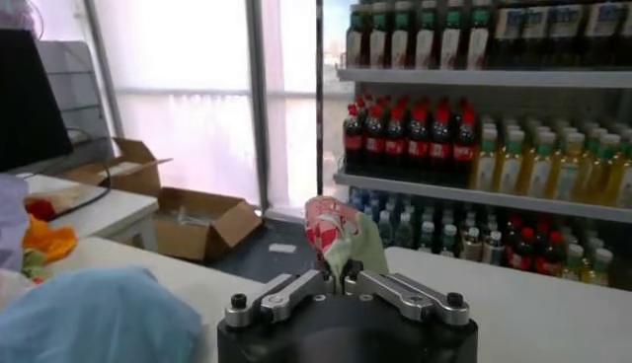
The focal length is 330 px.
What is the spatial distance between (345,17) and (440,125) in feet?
2.521

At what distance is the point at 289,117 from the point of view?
1.899 m

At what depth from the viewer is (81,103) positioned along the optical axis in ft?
7.406

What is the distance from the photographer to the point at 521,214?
111.2cm

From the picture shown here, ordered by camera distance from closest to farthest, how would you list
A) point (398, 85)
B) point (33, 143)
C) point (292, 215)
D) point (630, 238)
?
point (33, 143)
point (630, 238)
point (398, 85)
point (292, 215)

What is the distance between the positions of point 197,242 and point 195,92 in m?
0.968

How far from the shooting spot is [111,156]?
7.878 feet

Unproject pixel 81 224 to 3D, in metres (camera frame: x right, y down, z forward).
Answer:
(-0.521, 0.083, 0.716)

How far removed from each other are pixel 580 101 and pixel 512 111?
20.8 cm

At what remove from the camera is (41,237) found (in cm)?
63.6

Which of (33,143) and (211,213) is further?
(211,213)

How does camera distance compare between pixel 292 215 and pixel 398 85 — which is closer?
pixel 398 85

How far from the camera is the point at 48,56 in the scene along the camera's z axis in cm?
212.3

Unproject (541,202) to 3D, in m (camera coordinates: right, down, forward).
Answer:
(0.668, 0.047, 0.957)

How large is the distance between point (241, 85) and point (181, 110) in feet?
1.682

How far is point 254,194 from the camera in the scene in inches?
85.70

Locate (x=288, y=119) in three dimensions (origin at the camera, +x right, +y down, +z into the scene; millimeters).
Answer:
(-160, -392, 1908)

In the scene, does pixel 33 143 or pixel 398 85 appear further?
pixel 398 85

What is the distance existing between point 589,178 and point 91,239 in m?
1.273

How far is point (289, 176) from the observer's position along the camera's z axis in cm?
203.3

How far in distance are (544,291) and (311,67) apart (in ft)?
4.989

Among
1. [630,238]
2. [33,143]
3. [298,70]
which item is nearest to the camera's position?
[33,143]

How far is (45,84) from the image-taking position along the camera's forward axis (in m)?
0.862
